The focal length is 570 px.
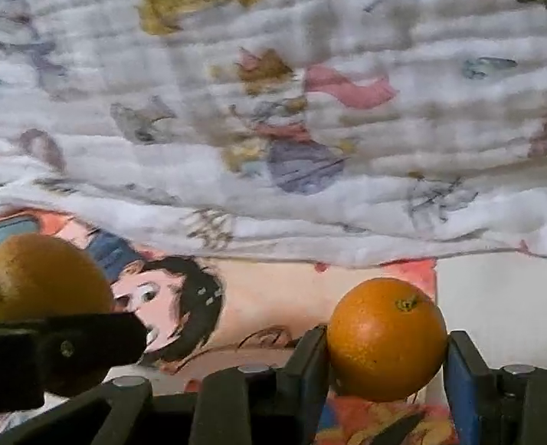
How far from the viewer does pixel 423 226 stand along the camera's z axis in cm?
28.1

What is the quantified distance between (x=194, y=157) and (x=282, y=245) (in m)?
0.07

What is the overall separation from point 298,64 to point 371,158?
0.06m

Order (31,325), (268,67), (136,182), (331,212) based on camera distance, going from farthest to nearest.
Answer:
1. (136,182)
2. (331,212)
3. (268,67)
4. (31,325)

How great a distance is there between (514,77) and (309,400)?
173 millimetres

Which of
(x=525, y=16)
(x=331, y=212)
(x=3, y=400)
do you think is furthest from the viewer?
(x=331, y=212)

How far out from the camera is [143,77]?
28.7 centimetres

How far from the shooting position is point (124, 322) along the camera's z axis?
176 millimetres

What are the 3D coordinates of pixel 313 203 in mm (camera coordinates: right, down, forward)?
(21, -10, 294)

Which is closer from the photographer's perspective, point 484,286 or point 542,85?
point 542,85

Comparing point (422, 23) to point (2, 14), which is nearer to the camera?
point (422, 23)

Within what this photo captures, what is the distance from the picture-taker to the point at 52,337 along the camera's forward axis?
0.15m

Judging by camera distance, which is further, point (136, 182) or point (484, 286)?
point (136, 182)

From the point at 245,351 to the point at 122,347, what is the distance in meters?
0.11

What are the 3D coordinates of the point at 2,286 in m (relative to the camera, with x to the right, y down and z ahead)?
(-0.099, 0.023, 0.190)

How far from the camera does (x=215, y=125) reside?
0.29 metres

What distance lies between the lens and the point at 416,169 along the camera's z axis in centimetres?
26.7

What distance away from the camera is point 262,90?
267 mm

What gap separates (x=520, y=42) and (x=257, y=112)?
0.416ft

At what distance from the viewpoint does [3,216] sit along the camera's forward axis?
1.304ft

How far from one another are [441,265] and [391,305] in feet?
0.52

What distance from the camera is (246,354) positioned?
27.0 centimetres

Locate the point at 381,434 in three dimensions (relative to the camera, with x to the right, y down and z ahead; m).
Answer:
(0.040, 0.084, 0.213)
